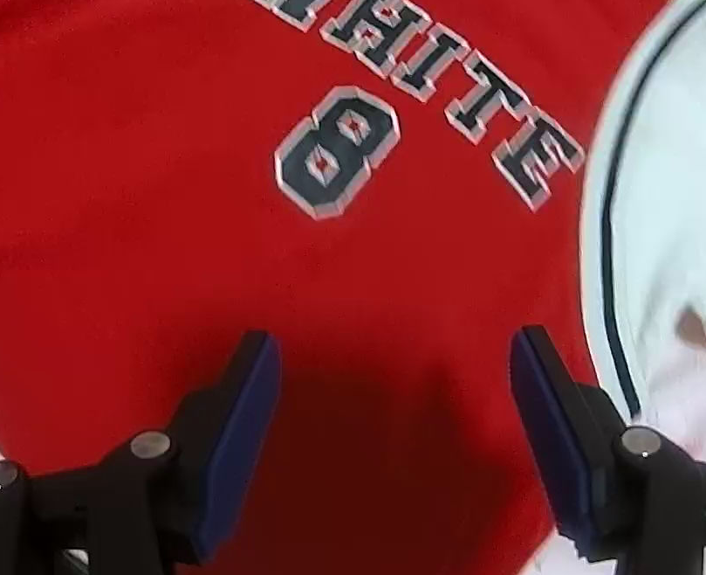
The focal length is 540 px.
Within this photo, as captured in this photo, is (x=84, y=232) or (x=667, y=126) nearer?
(x=84, y=232)

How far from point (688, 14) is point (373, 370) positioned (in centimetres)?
23.2

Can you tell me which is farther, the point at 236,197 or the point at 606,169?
the point at 606,169

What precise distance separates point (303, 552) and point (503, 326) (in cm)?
11.2

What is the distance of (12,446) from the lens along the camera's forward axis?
17.3cm

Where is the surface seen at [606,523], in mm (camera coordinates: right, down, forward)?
(36, 37, 69)

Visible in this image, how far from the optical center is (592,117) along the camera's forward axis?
212 mm

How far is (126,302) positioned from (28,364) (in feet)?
0.161

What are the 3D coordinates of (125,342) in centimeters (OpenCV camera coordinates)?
(-7.9, 2.1, 17.4)

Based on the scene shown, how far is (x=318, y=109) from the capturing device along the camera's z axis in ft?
0.625

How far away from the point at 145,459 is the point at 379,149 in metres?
0.145

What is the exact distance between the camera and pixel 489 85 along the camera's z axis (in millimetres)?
205

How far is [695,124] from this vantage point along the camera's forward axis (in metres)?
0.219

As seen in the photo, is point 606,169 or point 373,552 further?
point 606,169

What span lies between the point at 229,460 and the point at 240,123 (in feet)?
0.435

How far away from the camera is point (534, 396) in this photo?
0.101m

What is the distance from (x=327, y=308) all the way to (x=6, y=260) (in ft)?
0.398

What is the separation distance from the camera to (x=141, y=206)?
177mm

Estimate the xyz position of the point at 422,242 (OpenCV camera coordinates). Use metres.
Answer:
(0.025, -0.016, 0.193)

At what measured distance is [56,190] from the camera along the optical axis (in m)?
0.172

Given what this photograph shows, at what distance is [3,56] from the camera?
0.555 ft
